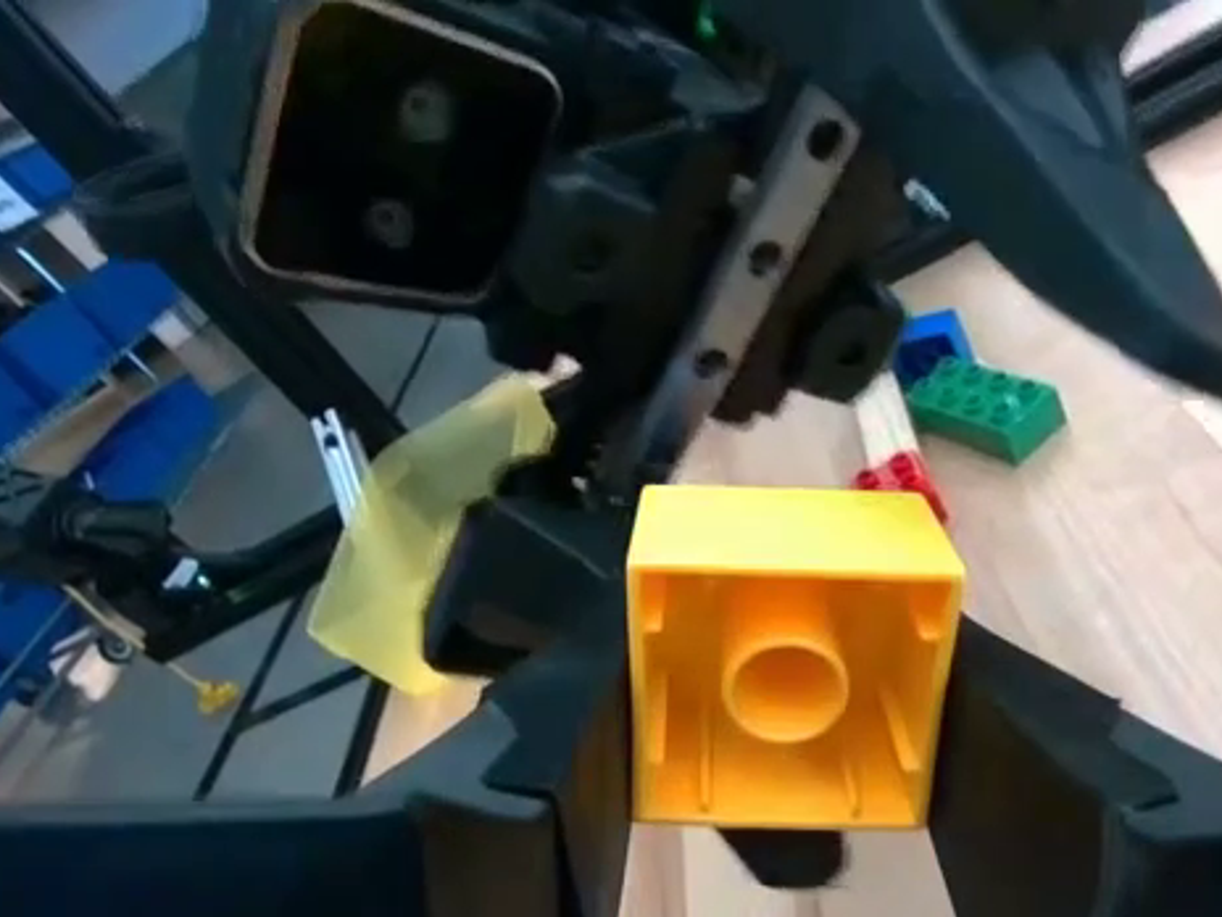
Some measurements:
Prompt: How wide is the block at (794,583) from the gripper's point of view? (in mm) Answer in a sentence.
Response: The span of the block at (794,583) from edge to edge is 31 mm.

Prompt: 60 mm wide hole, the green brick pass or not
Return a boolean.
Response: true

Prompt: Actual length of the green brick, please. (in mm) Answer in a sentence.
Response: A ruler laid along the green brick would read about 66 mm.

Prompt: Please estimate how far the block at (794,583) lies from the green brick at (994,409). (in mm) Answer in a sentence.
Response: The estimated distance from the green brick at (994,409) to the block at (794,583) is 305 mm.

Prompt: Between the green brick and the block at (794,583), which is nearer the lens? Answer in a sentence.
Response: In the depth comparison of the block at (794,583) and the green brick, the closer one is the block.

